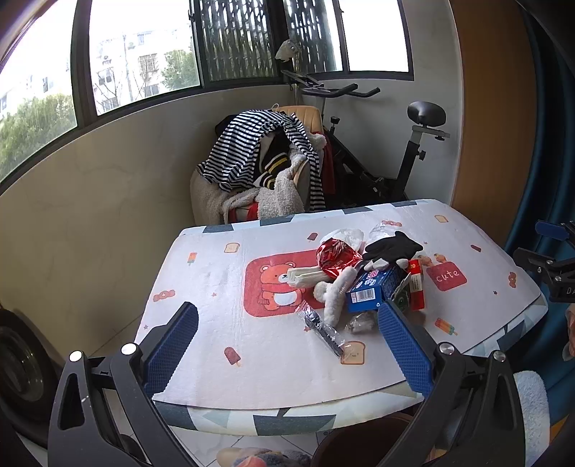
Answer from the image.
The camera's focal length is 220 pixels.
Is the point at (280,101) or is the point at (321,217) the farther one from the camera?
(1) the point at (280,101) (2) the point at (321,217)
-> (1)
If I'm looking through this camera, how far away is the point at (250,74)?
(1) 125.2 cm (2) 882.4 cm (3) 460.3 cm (4) 240.1 cm
-> (1)
Measure how far the point at (109,268) and the point at (345,260) are from each other.
(1) 41.9 cm (2) 26.2 cm (3) 66.8 cm (4) 106.7 cm
-> (4)
Between the point at (345,260) and the point at (109,268), which is at greater depth?
(1) the point at (109,268) (2) the point at (345,260)
-> (1)
Depth estimate for the point at (432,109), please.
(1) 43.5 cm (2) 74.2 cm (3) 126.4 cm
-> (2)
At what distance from the camera does the point at (175,138) appear?
(1) 60.5 cm (2) 92.3 cm (3) 39.6 cm (4) 26.0 cm
-> (2)
